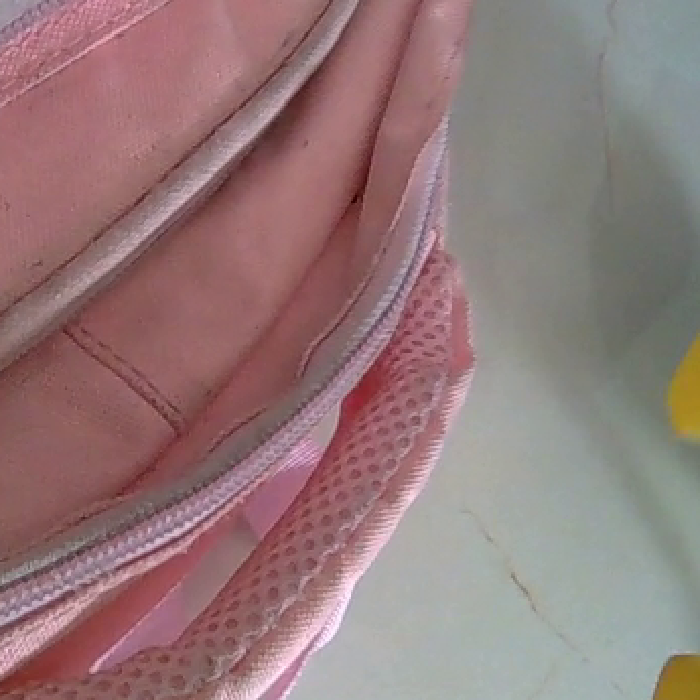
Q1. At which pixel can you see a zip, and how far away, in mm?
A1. x=92, y=548, 115 mm

